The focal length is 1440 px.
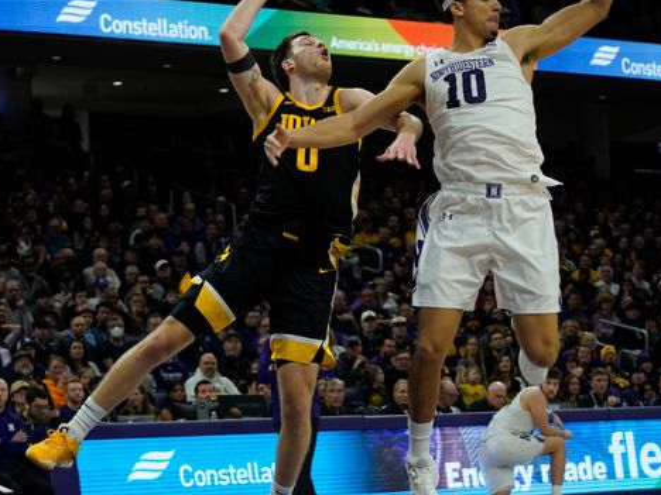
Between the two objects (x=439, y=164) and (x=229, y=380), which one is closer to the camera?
(x=439, y=164)

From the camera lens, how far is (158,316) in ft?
61.7

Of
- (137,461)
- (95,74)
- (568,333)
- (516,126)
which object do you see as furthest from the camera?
(95,74)

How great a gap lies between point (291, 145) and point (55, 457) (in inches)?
80.1

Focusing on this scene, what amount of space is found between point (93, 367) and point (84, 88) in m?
14.0

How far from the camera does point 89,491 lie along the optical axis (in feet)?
45.4

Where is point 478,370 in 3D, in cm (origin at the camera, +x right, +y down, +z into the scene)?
(191, 159, 1863)

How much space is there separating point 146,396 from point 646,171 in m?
22.2

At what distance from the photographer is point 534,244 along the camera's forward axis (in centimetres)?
716

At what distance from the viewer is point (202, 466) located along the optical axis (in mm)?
14519

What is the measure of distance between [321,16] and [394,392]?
10.5 meters

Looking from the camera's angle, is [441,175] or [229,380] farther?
[229,380]

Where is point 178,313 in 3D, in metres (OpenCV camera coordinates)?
(-0.79, 0.35, 7.52)

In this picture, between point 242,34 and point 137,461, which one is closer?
point 242,34

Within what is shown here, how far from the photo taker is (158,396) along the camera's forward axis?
16800 millimetres

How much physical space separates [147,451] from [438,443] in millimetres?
3612

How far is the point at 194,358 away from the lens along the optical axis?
19.0m

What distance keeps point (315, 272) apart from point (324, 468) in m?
7.87

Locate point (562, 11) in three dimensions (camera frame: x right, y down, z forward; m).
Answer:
(1.21, -1.22, 7.48)

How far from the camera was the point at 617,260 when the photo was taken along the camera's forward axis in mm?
27212

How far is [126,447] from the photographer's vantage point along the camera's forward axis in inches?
552

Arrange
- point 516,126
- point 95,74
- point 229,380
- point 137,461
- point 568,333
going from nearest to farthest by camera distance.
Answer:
point 516,126 < point 137,461 < point 229,380 < point 568,333 < point 95,74

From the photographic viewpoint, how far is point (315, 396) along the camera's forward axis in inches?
575
